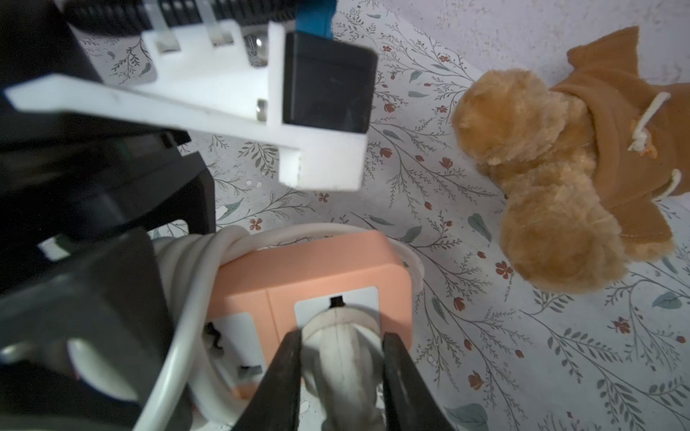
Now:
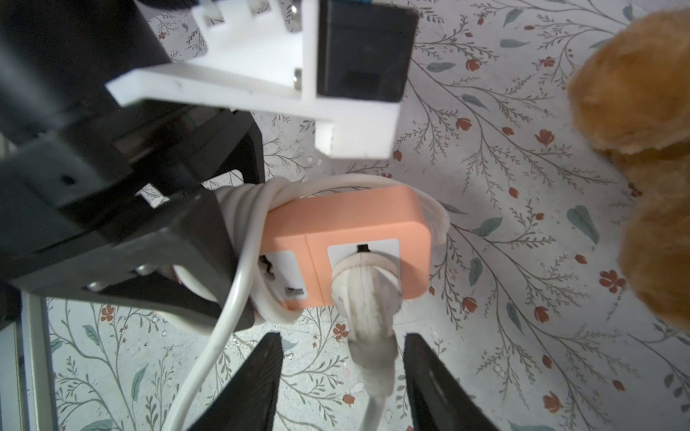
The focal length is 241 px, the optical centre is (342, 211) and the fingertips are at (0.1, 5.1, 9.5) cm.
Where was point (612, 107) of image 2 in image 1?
[476, 130]
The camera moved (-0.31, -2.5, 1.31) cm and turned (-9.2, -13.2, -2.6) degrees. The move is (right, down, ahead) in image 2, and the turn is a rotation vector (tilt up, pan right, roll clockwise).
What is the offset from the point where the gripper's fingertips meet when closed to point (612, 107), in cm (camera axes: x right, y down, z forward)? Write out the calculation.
Match in image 1: (476, 130)
Lens distortion: small
Corrected for the turn = (476, 130) rotated by (9.2, 13.2, 2.6) degrees = (583, 72)
Shift in y = 72 − 107 = -35 px
Pixels from centre = 72 − 211 = -139 px
Depth = (focal length × move down − pixels from centre × move ahead) / shift = (241 × (-2.5) − (-139) × 1.31) / (-35) = (-602.5 − (-182.09)) / (-35) = -420.41 / (-35) = 12.0 cm
Right of the camera ≈ 13.5 cm
Down from the camera ≈ -4.8 cm
From the fingertips = (right, down, depth) − fingertips = (13.5, -4.8, 12.0) − (0.1, 5.1, 9.5) = (13.4, -9.9, 2.5) cm
If I closed now, would that point be between the fingertips? no
